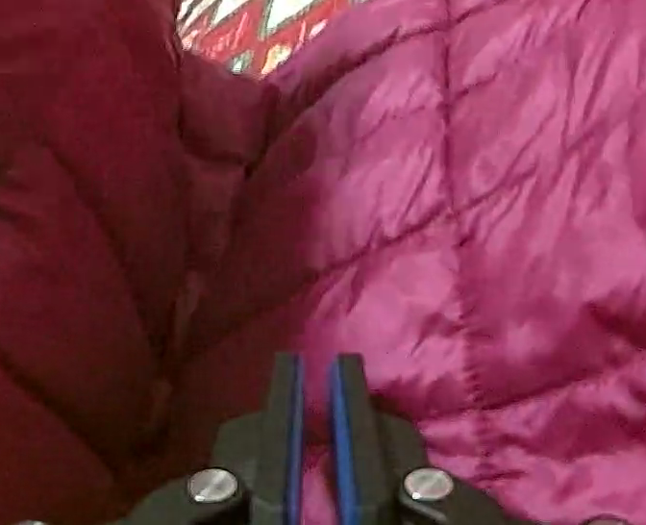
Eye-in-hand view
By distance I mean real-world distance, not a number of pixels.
For the log: distance between point 627,294 and point 231,472? Roughly is fine.
=> About 3 inches apart.
Checking: how far is point 231,472 from my camera right now? Roughly is fine.
=> 3 inches from the camera.
What depth does the camera see point 627,294 at? Roughly is fine.
=> The camera is 4 inches from point 627,294.
In this picture, how far from the camera is point 426,502? Roughly is fine.
=> It's roughly 3 inches from the lens.
Say the depth of point 373,511. Roughly is fine.
=> 3 inches or so.
Give the depth of point 464,522 relative to the camera. Roughly is fine.
=> Estimated at 3 inches.
